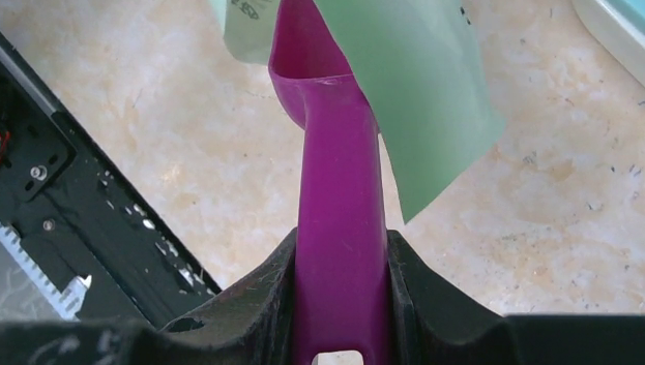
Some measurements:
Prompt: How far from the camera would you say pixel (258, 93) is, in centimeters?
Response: about 40.0 centimeters

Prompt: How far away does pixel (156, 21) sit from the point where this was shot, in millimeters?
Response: about 425 millimeters

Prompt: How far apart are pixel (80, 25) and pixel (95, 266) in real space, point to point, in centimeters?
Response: about 23.0 centimeters

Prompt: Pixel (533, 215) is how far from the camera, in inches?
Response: about 13.5 inches

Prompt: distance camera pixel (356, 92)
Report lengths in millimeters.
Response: about 146 millimeters

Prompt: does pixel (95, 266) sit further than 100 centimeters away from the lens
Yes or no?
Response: no

